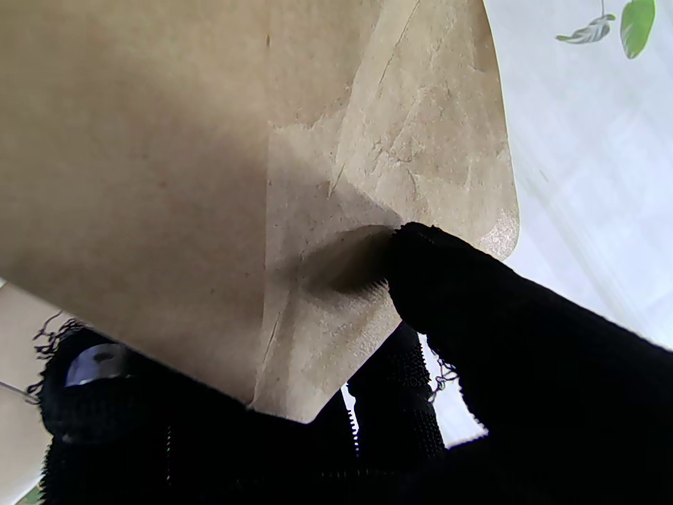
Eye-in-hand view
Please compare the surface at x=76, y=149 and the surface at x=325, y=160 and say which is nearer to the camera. The surface at x=76, y=149
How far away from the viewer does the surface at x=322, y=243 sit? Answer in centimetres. 9.3 cm
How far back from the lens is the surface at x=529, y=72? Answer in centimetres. 63.8 cm
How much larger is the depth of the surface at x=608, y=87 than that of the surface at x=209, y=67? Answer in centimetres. 62.6 cm
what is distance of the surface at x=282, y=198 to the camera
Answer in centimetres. 8.3 cm
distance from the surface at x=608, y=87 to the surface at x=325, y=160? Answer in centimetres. 80.9 cm
